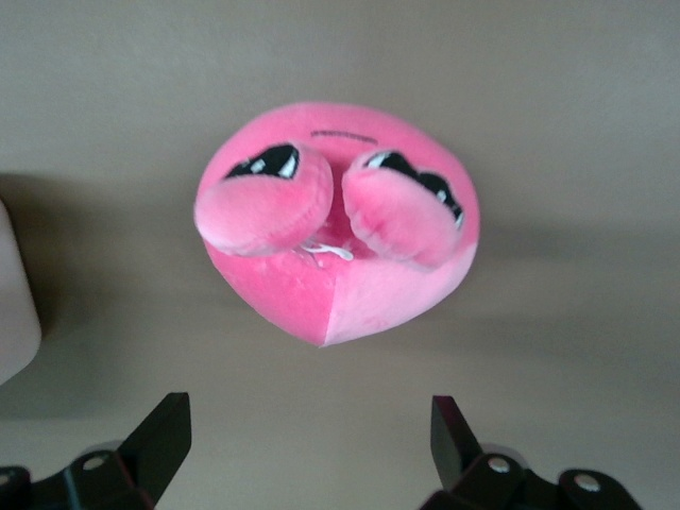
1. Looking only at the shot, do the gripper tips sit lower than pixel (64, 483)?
No.
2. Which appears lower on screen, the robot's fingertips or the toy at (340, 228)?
The robot's fingertips are lower in the frame.
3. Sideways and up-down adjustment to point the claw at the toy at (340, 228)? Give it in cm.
Move the gripper 1.0 cm to the right and 6.9 cm up.
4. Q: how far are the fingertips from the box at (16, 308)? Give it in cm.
Approximately 35.3 cm.
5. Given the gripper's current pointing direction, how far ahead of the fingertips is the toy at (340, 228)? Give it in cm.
The toy at (340, 228) is 4.4 cm ahead.
